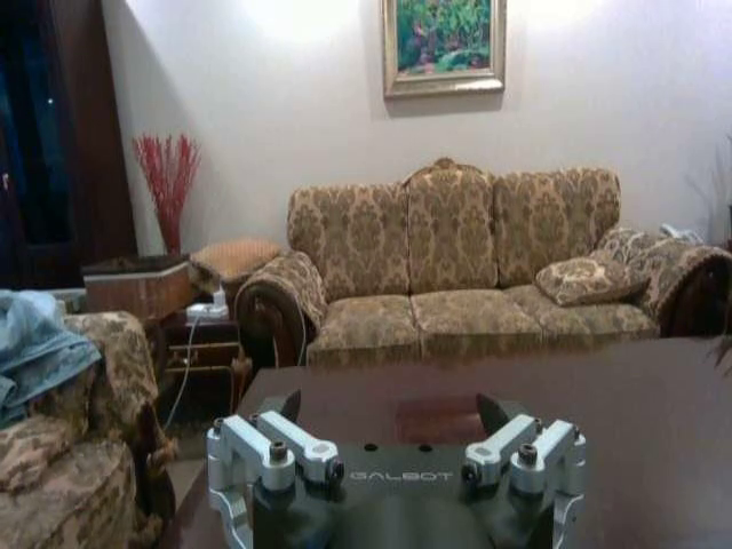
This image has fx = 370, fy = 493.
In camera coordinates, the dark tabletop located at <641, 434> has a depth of 872 mm.
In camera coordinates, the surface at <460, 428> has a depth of 936 mm.
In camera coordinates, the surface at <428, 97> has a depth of 2475 mm.
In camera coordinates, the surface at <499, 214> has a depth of 2273 mm.
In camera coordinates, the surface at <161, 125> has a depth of 2534 mm.
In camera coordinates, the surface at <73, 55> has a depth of 2184 mm.
